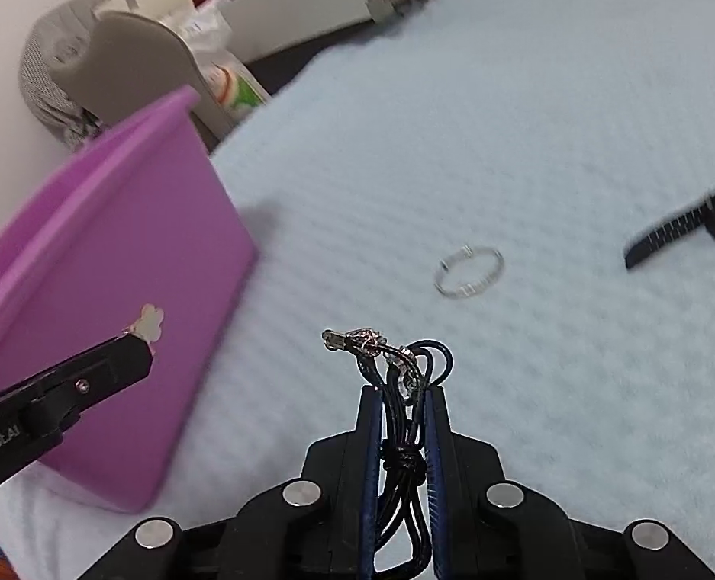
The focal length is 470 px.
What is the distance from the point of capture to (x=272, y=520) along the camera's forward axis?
6.8cm

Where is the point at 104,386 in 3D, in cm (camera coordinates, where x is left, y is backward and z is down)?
(9.6, -15.6, 3.6)

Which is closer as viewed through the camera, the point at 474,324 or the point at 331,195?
the point at 474,324

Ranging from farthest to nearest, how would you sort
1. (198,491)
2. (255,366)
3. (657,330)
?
(255,366)
(198,491)
(657,330)

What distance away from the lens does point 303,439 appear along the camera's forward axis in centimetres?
29.0

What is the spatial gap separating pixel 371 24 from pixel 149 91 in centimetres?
57.1

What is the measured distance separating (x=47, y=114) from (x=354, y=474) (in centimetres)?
152.1

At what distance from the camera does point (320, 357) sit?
0.34 meters

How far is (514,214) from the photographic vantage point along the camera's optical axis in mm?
360

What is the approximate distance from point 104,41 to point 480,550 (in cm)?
102.1

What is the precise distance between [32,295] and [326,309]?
8.71 inches

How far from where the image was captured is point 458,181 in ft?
1.40

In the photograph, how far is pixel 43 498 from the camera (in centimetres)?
34.9

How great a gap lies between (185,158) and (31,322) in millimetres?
205

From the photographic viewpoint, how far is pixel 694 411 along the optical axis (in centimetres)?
19.1

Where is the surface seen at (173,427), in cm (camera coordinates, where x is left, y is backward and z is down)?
(14.6, -33.7, 10.6)

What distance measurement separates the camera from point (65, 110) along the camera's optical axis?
3.633 ft

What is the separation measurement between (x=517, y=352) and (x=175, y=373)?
25.4 centimetres

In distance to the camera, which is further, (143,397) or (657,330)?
(143,397)

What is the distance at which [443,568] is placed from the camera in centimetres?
6.3

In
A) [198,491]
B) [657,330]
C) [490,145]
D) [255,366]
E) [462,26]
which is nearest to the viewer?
[657,330]

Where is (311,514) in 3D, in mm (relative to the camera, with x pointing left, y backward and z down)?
(8, -72, 37)

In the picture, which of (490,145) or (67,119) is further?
(67,119)
